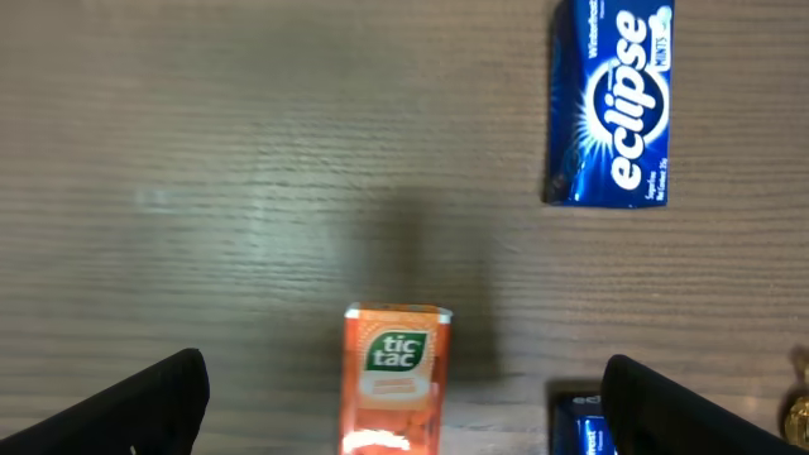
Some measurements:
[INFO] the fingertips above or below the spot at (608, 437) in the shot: Above.
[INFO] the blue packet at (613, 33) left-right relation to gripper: Right.
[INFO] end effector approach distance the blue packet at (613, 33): 9 cm.
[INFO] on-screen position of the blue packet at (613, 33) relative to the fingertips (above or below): Above.
